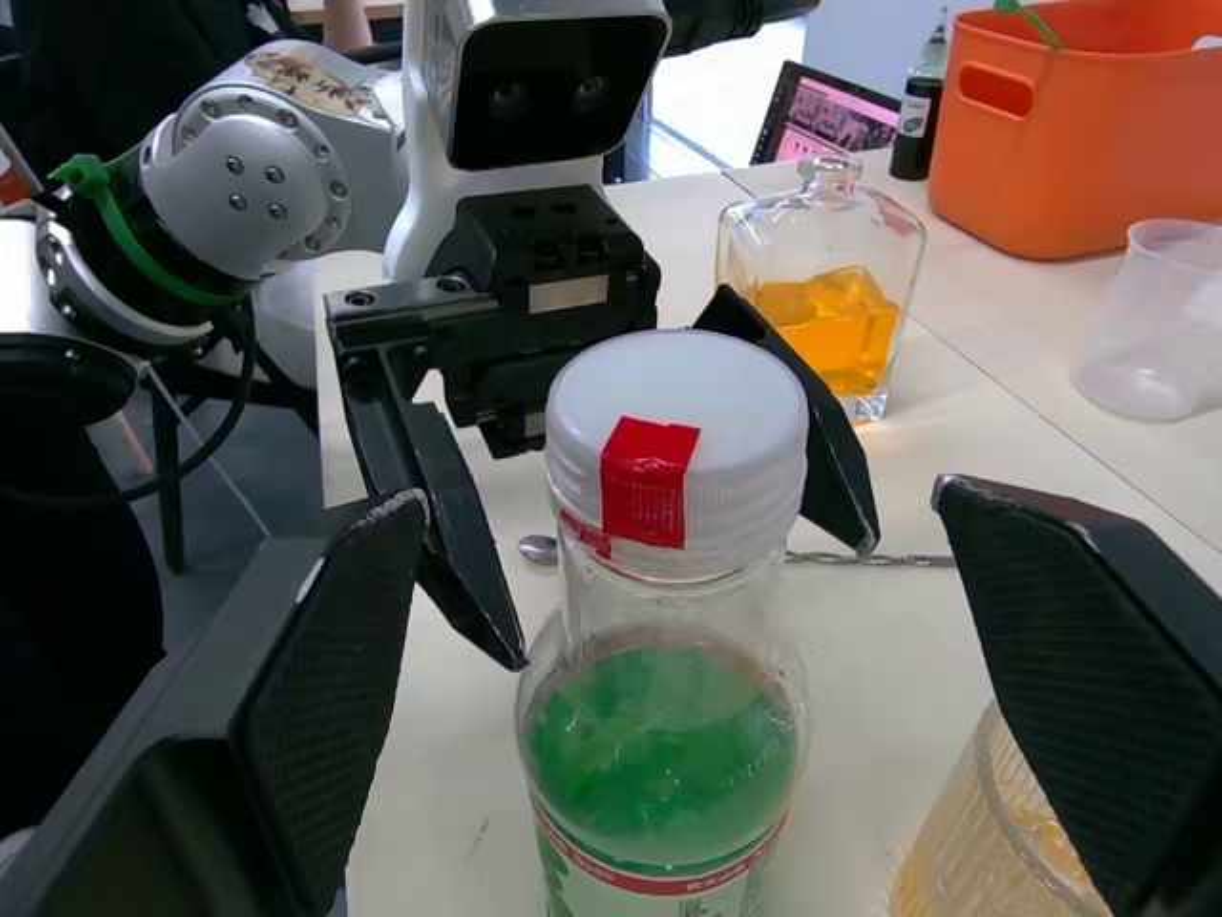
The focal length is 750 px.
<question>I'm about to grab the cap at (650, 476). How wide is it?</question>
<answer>3.2 cm.</answer>
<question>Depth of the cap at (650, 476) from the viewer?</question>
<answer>8.5 cm.</answer>
